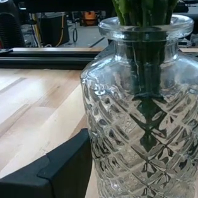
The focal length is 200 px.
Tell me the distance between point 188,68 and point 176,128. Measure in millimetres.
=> 23mm
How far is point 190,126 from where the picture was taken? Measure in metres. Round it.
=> 0.07m
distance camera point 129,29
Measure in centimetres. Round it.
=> 7cm
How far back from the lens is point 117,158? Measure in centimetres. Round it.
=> 8cm
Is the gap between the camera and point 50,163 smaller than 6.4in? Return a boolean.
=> true
